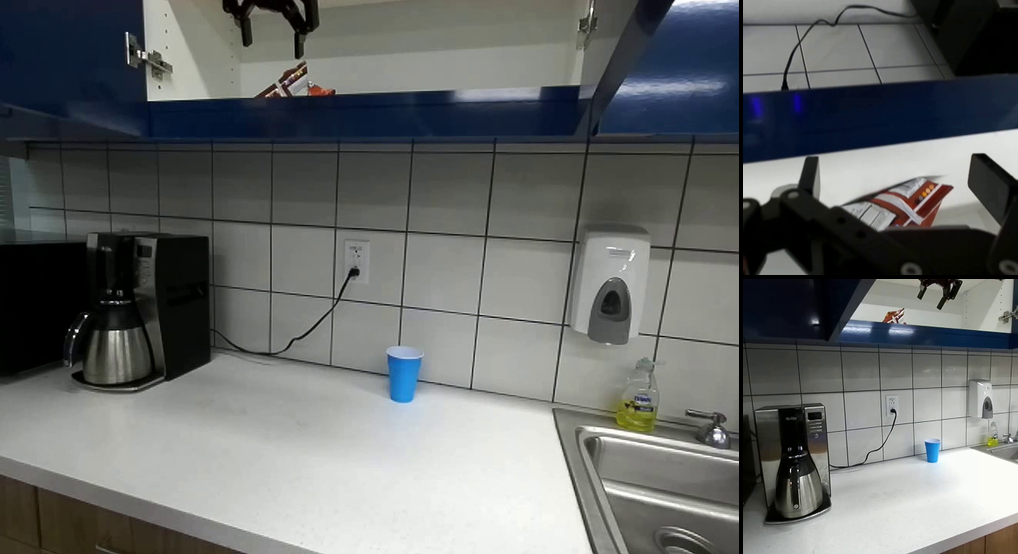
### The packet at 898,204 and point 810,134: which is further from the camera?
The packet at 898,204.

### What distance separates point 911,203 from the camera?
0.31 meters.

### please estimate depth for point 932,97
0.30 meters.

### How far from point 814,101 is the packet at 898,204?
0.15 meters.

### Tell me which of point 1007,91 and point 814,101 sits nearer to the lens.
Point 814,101.

